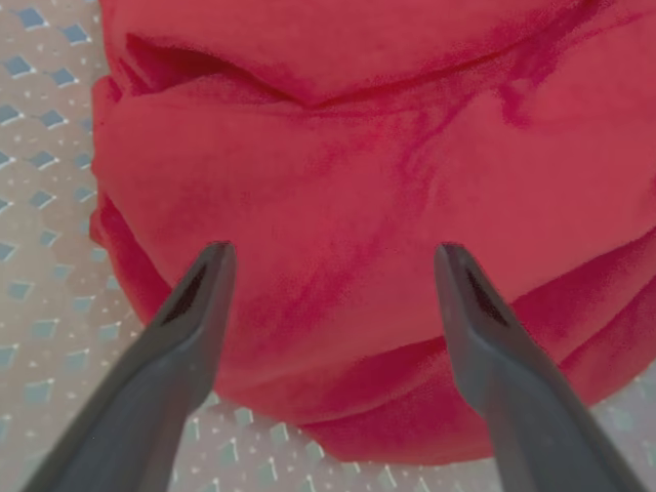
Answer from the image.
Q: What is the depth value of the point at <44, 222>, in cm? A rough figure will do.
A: About 15 centimeters.
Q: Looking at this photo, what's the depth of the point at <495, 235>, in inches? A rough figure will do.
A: About 6 inches from the camera.
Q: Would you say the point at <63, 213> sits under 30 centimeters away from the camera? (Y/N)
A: Y.
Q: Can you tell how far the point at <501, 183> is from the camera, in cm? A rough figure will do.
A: It's about 16 centimeters away.
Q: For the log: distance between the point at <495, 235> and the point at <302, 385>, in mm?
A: Approximately 82 millimeters.
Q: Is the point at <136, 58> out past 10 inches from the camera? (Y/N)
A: N.
